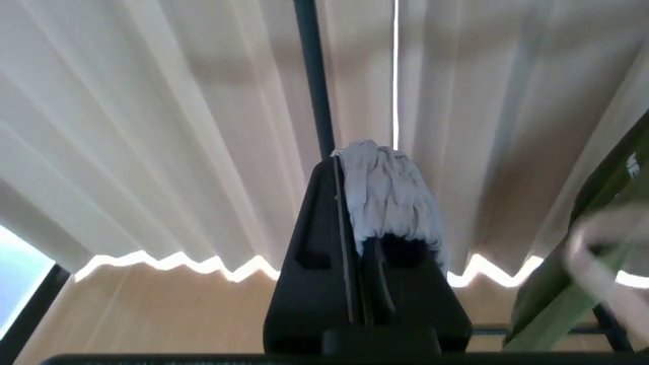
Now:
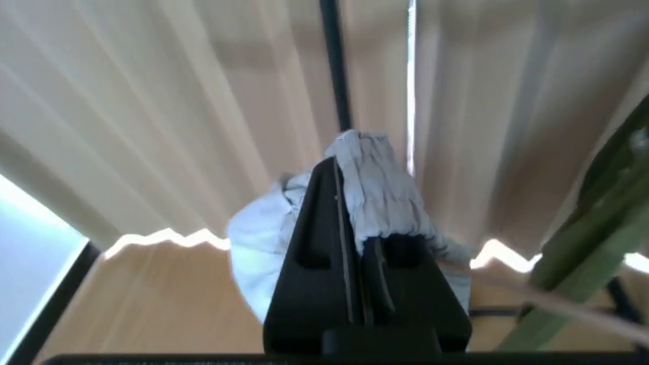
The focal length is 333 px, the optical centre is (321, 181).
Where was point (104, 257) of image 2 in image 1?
[75, 278]
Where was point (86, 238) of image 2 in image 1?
[52, 261]
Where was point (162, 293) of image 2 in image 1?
[138, 316]
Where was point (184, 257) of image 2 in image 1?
[160, 279]
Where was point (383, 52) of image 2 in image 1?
[367, 70]
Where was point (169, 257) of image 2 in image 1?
[145, 278]
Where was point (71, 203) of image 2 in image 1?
[36, 224]
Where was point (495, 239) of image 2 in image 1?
[479, 254]
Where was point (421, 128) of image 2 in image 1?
[406, 146]
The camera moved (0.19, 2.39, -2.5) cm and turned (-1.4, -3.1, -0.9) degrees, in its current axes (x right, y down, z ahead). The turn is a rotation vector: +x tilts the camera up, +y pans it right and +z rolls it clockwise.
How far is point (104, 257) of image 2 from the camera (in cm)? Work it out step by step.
In image 1: (75, 278)
Lens distortion: small
Corrected for the turn = (75, 278) rotated by (1.4, 3.1, 0.9) degrees = (102, 262)
Parallax in y = 262 - 257 = 5 px, too small to triangulate
Depth by eye: about 148.5 cm
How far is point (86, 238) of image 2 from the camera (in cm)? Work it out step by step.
In image 1: (52, 261)
Lens distortion: small
Corrected for the turn = (52, 261) rotated by (1.4, 3.1, 0.9) degrees = (81, 245)
Parallax in y = 245 - 238 = 7 px, too small to triangulate
Depth by eye: about 134.2 cm
